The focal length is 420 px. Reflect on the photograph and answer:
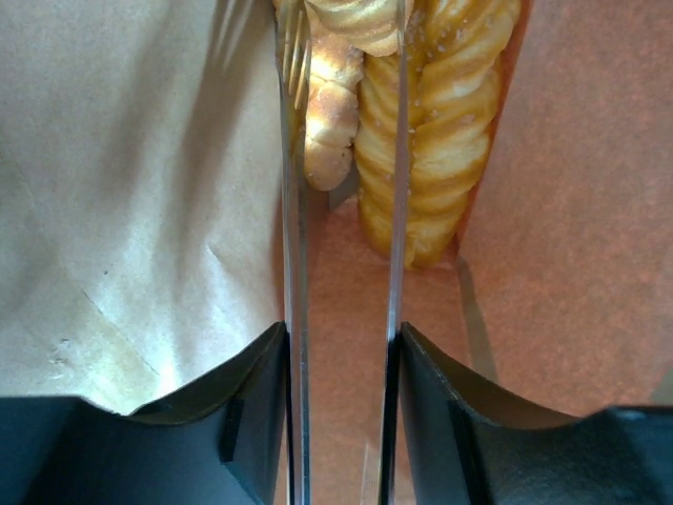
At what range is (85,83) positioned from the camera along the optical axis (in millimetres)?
138

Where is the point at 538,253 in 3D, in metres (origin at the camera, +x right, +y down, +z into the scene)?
(0.115, -0.004, 0.244)

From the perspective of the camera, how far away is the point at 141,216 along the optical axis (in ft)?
0.568

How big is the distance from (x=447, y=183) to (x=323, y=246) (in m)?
0.111

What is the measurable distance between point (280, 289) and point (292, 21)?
15.8 cm

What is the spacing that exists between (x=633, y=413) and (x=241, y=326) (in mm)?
223

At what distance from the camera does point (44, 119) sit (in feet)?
0.431

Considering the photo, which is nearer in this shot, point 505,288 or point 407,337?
point 407,337

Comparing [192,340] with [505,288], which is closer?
[192,340]

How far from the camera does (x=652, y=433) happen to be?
32 millimetres

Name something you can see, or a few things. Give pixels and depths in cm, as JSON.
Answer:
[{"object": "ridged loaf", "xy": [452, 126], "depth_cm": 25.5}, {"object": "twisted stick", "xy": [328, 117], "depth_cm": 26.1}]

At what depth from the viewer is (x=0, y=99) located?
0.120m

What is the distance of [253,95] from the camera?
8.71 inches

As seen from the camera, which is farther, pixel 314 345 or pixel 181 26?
pixel 314 345

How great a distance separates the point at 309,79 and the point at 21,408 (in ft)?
0.793

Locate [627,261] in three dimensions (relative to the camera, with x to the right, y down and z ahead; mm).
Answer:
(134, 1, 194)

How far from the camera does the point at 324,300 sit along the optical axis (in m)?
0.302

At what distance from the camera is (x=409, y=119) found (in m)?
0.270
